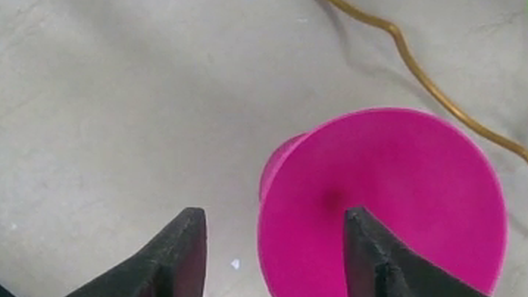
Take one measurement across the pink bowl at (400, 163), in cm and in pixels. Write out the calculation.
Real span ≈ 8.3 cm
Edges: (261, 273), (491, 170)
Apparent span = √((491 - 261)² + (273 - 170)²) = 252 px
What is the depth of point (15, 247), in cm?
34.5
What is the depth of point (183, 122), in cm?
34.9
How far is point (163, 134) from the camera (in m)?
0.349
